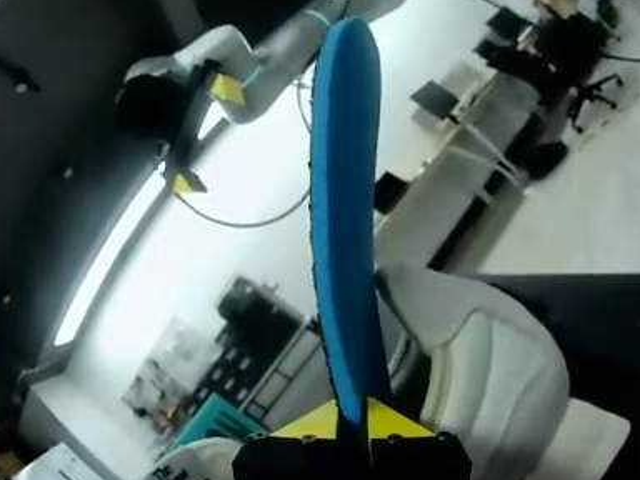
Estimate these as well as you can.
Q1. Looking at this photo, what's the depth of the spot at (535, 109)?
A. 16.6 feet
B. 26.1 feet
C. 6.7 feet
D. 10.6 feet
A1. D

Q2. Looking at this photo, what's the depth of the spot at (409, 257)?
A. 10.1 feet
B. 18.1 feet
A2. A

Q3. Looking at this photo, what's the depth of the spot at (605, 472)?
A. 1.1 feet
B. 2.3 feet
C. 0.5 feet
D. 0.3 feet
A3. D

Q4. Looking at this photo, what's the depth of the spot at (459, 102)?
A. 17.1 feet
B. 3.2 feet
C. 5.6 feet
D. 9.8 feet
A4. D

